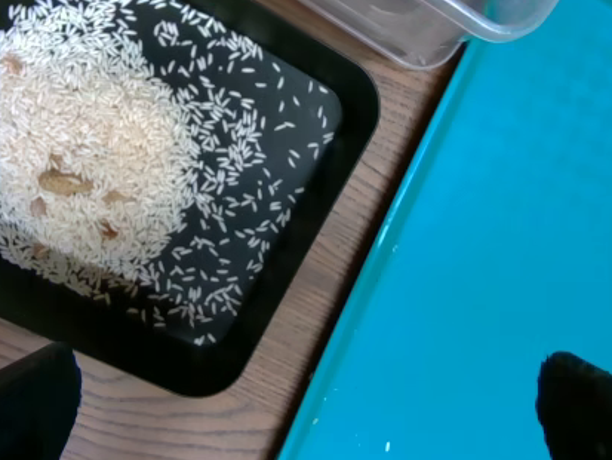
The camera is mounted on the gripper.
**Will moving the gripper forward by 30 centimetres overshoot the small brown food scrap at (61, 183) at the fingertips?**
yes

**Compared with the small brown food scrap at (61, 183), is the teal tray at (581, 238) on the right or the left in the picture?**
right

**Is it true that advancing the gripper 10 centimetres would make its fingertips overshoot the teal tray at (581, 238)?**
no

